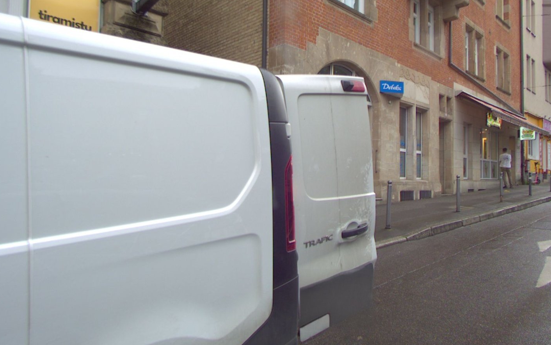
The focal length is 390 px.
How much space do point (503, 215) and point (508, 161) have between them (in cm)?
933

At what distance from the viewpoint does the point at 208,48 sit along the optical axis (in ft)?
5.00

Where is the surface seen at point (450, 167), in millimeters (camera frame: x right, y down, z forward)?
(6688, -200, 14922)

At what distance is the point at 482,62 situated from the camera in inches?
682

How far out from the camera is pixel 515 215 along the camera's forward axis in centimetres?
1046

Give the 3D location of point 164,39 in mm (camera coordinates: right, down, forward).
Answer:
(-416, -478, 1419)

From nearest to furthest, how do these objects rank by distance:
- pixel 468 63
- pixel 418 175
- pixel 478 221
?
1. pixel 478 221
2. pixel 418 175
3. pixel 468 63

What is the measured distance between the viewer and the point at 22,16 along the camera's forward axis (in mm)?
1131

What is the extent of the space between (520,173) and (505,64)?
18.2ft

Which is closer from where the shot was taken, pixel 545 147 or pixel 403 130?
pixel 403 130

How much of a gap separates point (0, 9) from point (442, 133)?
15901mm

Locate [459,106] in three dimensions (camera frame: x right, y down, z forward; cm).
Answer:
(717, -250, 1514)

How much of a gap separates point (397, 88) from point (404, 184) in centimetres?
284

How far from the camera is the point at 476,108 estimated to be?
644 inches

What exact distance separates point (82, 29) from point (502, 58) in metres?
22.2

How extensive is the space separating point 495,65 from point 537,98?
7.37 metres

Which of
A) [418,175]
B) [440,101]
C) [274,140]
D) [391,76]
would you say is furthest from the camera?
[440,101]

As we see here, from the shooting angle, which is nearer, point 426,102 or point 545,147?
point 426,102

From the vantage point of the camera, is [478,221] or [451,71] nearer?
[478,221]

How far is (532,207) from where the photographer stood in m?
12.4

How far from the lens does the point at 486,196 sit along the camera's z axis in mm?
13495

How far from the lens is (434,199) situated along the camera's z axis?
12372mm

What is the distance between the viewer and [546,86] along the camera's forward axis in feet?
81.0
